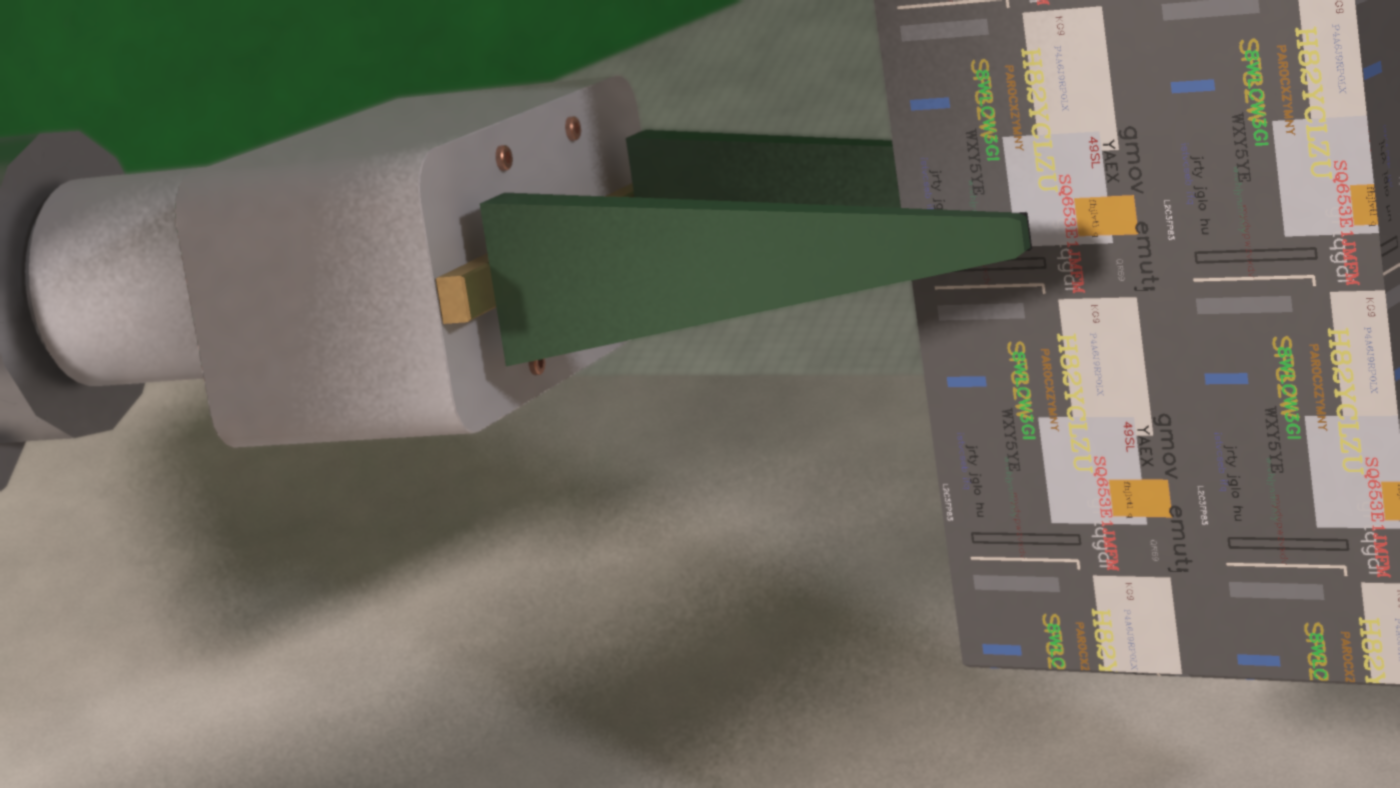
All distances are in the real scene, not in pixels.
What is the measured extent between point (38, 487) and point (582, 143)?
25.8cm

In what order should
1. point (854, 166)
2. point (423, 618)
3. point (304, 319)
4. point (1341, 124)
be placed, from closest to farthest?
point (1341, 124), point (304, 319), point (854, 166), point (423, 618)

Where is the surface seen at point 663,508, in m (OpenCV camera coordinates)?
(-0.009, 0.028, 0.788)

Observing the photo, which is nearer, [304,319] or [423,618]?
[304,319]

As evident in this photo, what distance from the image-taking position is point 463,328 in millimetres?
601

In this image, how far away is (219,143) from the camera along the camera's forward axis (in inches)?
111.36

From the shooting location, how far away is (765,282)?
583mm

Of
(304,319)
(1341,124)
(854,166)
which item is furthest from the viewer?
(854,166)

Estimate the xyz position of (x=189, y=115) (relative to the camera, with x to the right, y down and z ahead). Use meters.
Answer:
(-0.448, -0.244, 2.803)

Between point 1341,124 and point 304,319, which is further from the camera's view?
point 304,319

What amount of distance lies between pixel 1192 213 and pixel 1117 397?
0.039m

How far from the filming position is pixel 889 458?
789 millimetres

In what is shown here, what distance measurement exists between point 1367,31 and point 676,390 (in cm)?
31.8

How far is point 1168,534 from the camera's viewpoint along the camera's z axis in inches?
23.11

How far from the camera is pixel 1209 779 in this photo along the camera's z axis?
663 mm

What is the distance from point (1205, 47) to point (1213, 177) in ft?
0.076

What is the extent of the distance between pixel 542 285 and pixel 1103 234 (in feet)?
0.342

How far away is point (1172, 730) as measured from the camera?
67.9 centimetres

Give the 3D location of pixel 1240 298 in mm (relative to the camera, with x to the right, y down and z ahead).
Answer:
(96, -17, 567)

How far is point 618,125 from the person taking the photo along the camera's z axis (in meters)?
0.673

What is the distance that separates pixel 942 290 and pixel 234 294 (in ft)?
0.440

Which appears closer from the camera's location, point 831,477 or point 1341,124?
point 1341,124

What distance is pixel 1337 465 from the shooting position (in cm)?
56.5
